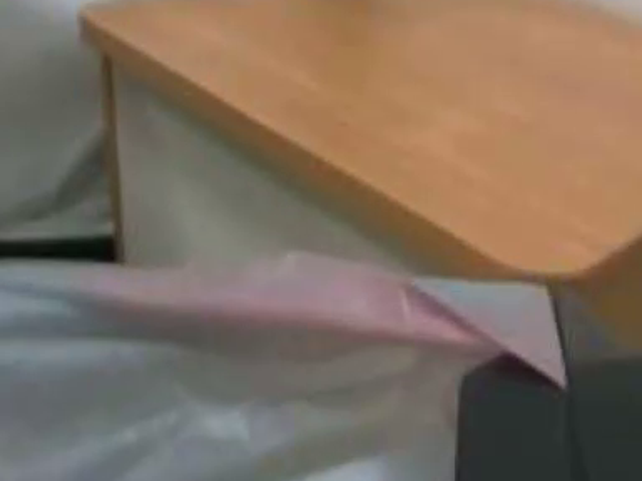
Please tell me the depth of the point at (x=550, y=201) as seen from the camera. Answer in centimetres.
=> Maybe 34.5 cm.
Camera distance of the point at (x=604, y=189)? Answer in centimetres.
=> The point at (x=604, y=189) sits about 35.5 cm away.
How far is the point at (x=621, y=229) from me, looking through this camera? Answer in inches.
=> Roughly 12.8 in from the viewpoint.
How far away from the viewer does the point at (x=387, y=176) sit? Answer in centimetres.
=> Its depth is about 36.6 cm.
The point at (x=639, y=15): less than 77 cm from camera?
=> yes
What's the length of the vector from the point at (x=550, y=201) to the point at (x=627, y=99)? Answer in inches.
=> Roughly 5.7 in.
